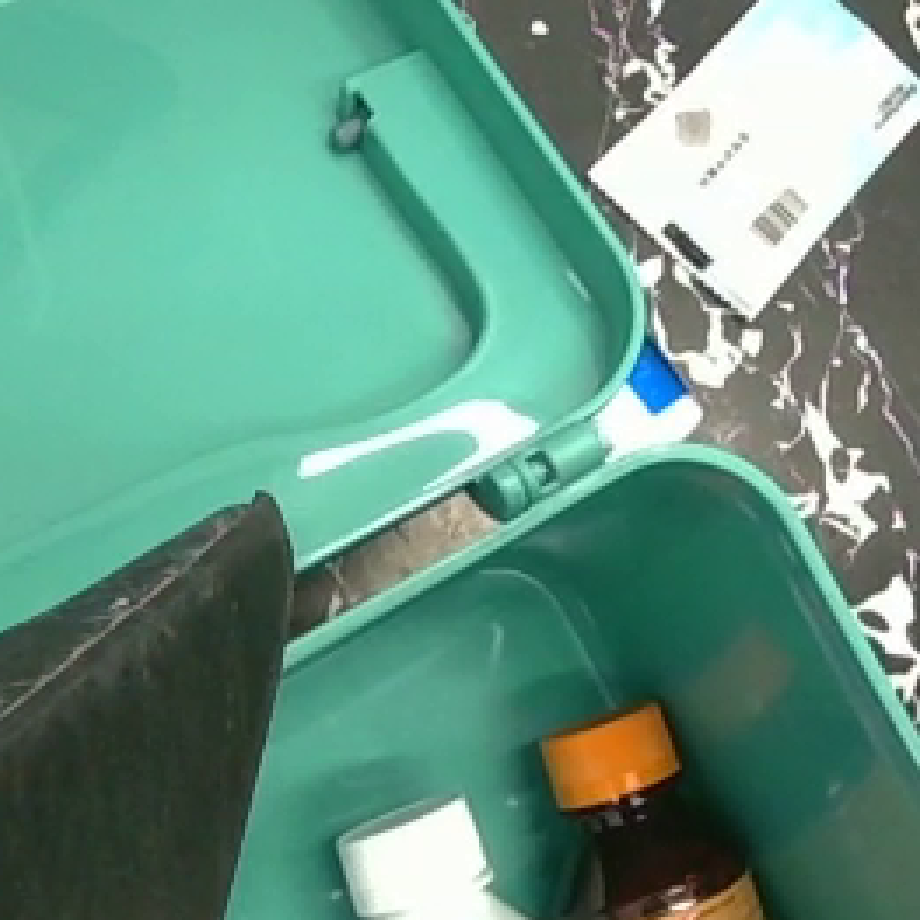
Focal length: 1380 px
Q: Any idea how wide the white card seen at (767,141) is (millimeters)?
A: I'd put it at 57 mm.
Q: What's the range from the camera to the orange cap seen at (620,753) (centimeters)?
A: About 30.0 cm from the camera.
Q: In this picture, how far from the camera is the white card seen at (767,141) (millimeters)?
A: Close to 387 mm.
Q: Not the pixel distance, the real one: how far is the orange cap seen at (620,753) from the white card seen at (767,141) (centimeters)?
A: Around 17.7 cm, point to point.
